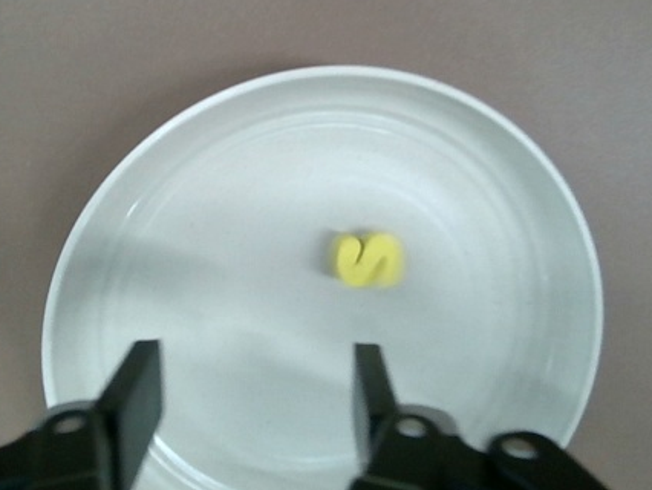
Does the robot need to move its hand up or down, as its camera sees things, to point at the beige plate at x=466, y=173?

up

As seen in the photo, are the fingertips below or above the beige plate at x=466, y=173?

below

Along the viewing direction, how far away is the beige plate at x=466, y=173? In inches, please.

8.5 inches

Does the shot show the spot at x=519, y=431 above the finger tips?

no

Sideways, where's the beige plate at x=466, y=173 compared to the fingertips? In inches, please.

right: 2.8 inches

